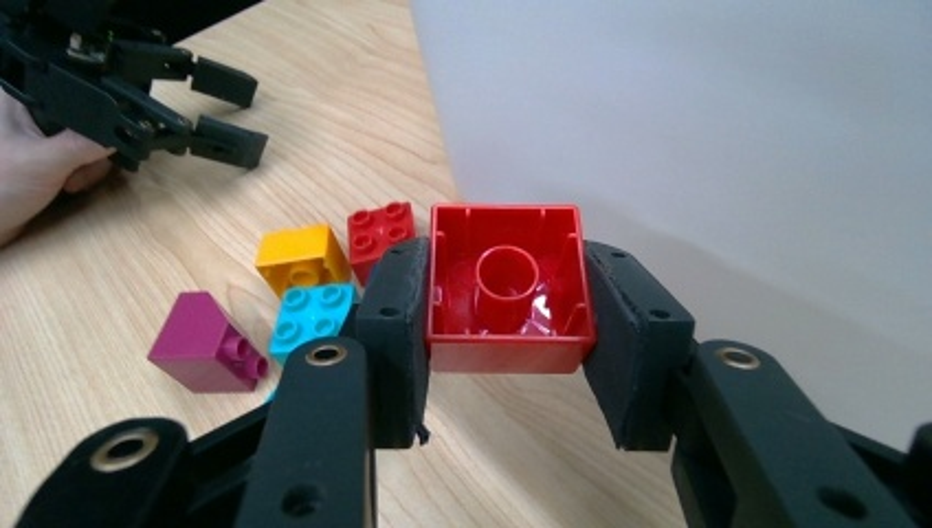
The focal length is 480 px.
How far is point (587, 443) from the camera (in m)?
0.17
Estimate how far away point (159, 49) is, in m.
0.30
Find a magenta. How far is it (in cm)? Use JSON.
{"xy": [207, 342], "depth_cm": 18.1}
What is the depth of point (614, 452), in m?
0.16
